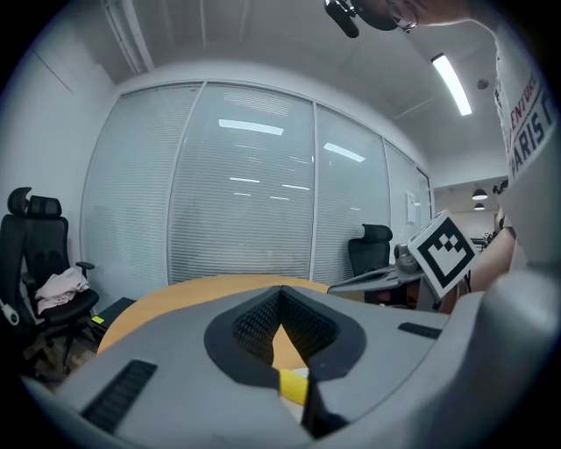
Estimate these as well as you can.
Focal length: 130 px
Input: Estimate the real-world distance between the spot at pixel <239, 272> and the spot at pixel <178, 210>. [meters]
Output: 0.598
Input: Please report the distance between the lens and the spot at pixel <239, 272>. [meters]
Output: 0.861
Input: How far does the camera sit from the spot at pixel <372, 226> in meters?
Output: 1.003
